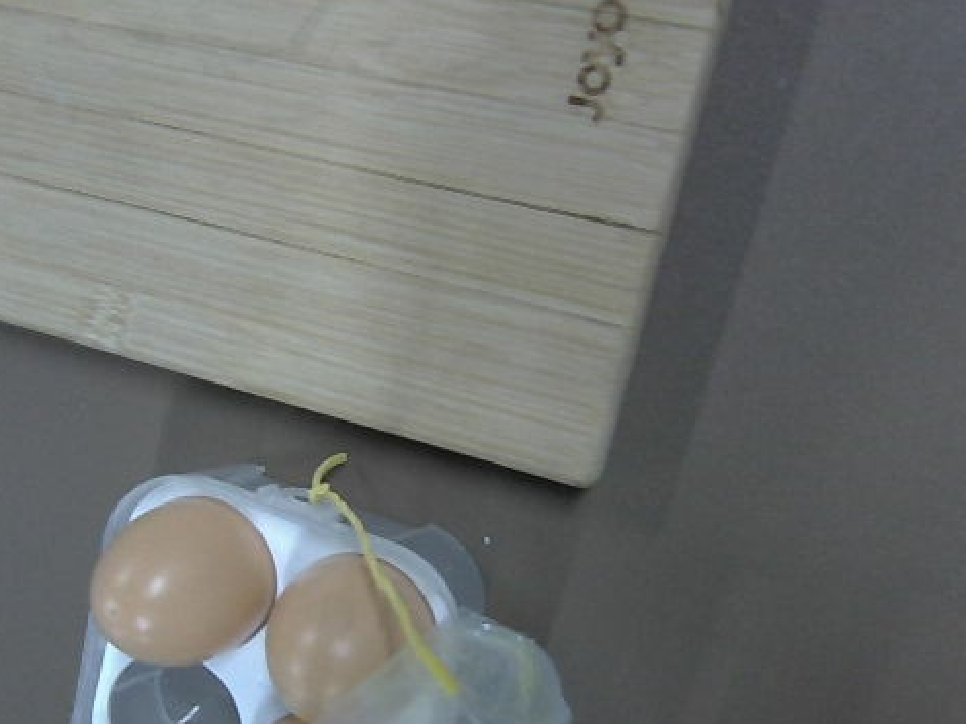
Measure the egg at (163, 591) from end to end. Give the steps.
Actual size ≈ 4.7 cm
Edge pixels: (96, 623), (265, 544)
Size in pixels = √((265 − 96)² + (623 − 544)²) = 187 px
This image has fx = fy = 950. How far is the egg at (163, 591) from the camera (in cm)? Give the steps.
Depth = focal length × actual size / size in pixels = 950 × 4.7 / 187 = 23.9 cm
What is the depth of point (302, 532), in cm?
24.9
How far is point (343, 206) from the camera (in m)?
0.246
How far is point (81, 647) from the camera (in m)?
0.315
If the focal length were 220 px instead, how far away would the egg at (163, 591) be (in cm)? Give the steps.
Depth = focal length × actual size / size in pixels = 220 × 4.7 / 187 = 5.5 cm
